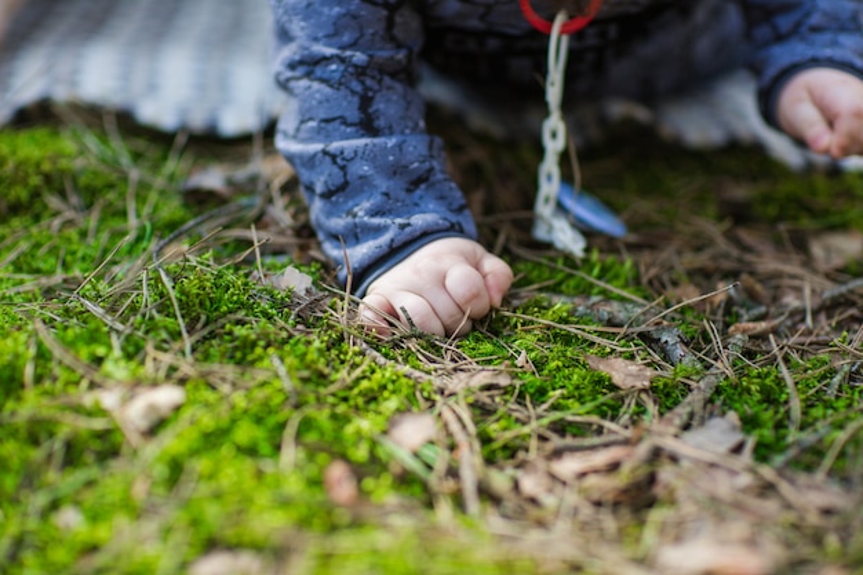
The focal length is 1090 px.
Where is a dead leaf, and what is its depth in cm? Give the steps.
Pixel: (589, 461)
Edges: (550, 470), (633, 450)
Size in the image = sqrt((633 - 550)**2 + (470 - 450)**2) = 85 px
Physical size ~ 2.8 cm
Distance from the camera = focal length * physical size / size in the image = 1090 * 2.8 / 85 = 35.9 cm
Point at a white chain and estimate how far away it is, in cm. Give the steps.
Pixel: (553, 149)
Edges: (556, 246), (561, 11)
Size in the image = sqrt((561 - 556)**2 + (246 - 11)**2) = 235 px
Physical size ~ 10.7 cm
Distance from the camera = focal length * physical size / size in the image = 1090 * 10.7 / 235 = 49.6 cm
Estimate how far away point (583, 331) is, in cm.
44.0
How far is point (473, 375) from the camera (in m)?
0.403
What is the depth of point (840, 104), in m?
0.505
